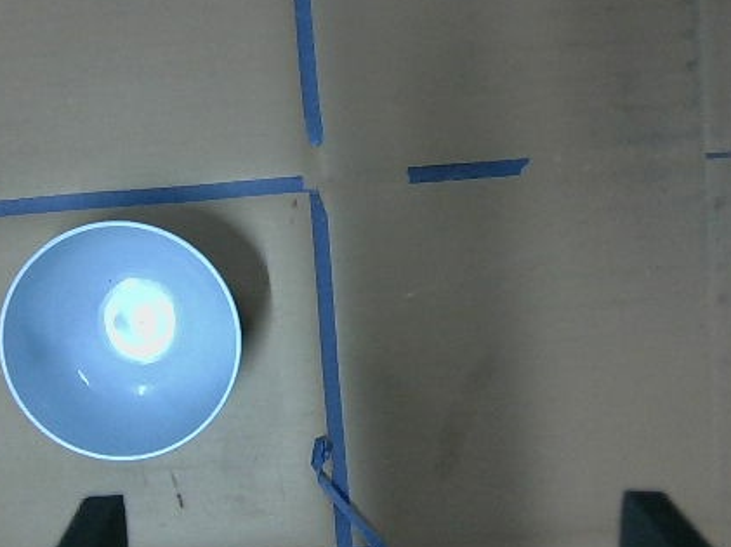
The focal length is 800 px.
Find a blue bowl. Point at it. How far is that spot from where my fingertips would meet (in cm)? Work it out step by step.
Where the fingertips would meet: pixel (377, 501), depth ≈ 16.0 cm
Blue bowl: pixel (120, 330), depth ≈ 50.1 cm
Forward = object depth - fingertip depth = 50.1 - 16.0 = 34.1 cm
Right of the fingertips ≈ -13.5 cm
Down from the fingertips ≈ 1.8 cm
Total distance = √(forward² + right² + down²) = √(34.1² + (-13.5)² + 1.8²) = 36.7 cm
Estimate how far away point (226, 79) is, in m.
0.488
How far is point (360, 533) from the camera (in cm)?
51.1
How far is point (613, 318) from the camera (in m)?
0.497
